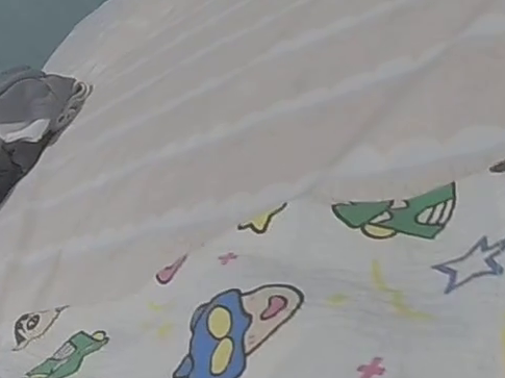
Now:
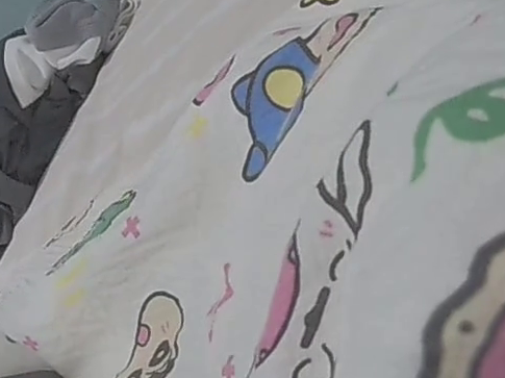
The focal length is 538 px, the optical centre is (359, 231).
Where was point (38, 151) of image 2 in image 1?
out of view
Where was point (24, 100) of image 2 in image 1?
out of view
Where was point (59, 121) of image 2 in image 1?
out of view
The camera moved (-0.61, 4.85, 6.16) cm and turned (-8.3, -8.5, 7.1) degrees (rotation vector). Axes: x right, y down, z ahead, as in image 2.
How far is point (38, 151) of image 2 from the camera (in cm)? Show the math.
In image 1: out of view, so can't triangulate
Depth ≈ 67.0 cm
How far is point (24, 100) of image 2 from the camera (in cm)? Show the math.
In image 1: out of view, so can't triangulate
Depth ≈ 64.4 cm
